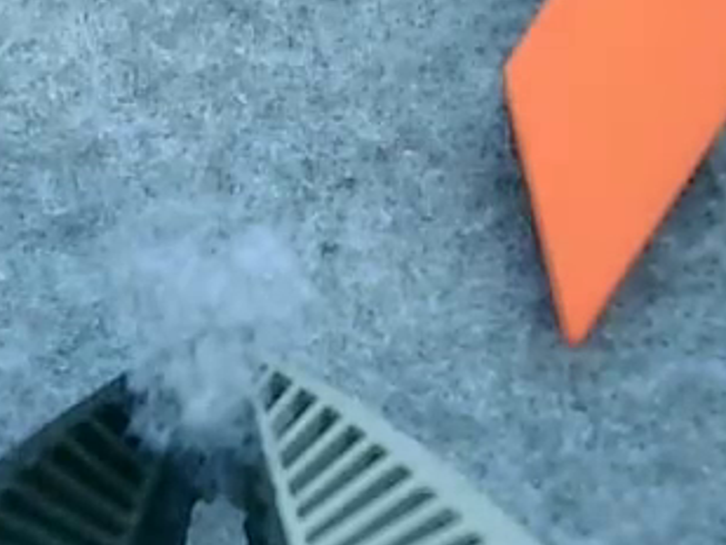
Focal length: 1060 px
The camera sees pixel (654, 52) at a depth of 12 cm.
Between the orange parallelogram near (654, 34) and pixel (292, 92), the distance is 4 cm.
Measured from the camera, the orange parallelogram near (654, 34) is 12 cm away.
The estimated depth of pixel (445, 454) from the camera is 13 cm.
